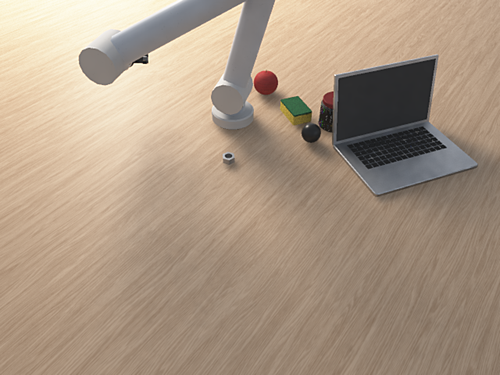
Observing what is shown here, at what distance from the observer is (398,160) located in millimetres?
1252

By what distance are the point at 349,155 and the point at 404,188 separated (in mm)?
175

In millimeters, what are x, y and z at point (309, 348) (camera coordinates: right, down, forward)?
(113, 305, 861)

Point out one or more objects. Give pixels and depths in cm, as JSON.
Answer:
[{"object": "laptop", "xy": [392, 126], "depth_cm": 135.0}, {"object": "sponge", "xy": [295, 110], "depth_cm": 138.1}]

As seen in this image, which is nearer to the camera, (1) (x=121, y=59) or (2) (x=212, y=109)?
(1) (x=121, y=59)

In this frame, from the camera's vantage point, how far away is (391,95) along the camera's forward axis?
1.29 meters

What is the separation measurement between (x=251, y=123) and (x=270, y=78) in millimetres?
182

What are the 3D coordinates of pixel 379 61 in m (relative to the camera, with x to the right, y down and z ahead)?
(0.483, -0.472, 1.696)

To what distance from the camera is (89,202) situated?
3.729 feet

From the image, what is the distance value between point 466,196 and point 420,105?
327mm

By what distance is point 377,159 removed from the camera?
125.3 cm

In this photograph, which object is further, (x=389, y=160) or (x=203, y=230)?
(x=389, y=160)

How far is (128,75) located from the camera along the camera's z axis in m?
1.60

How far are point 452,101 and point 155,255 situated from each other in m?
1.09

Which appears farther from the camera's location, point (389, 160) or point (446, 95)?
point (446, 95)

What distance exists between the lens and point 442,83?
1.58 meters

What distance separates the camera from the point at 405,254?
1.03 meters

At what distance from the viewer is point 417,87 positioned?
4.313 ft
